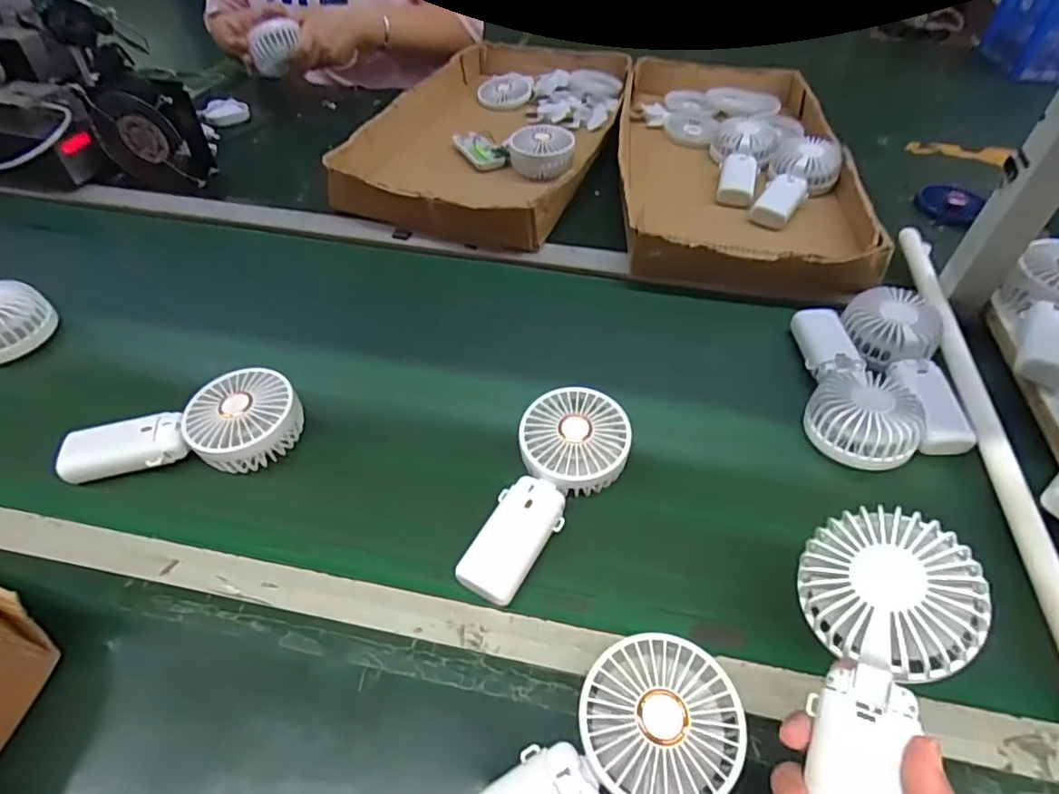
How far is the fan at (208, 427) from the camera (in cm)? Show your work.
Edge pixels: (66, 482), (298, 395)
Physical size ≈ 20.9 cm
Size in pixels = √((298 − 66)² + (482 − 395)²) = 248 px
Focal length ≈ 590 px
Distance from the camera = focal length × physical size ÷ size in pixels = 590 × 20.9 ÷ 248 = 49.7 cm
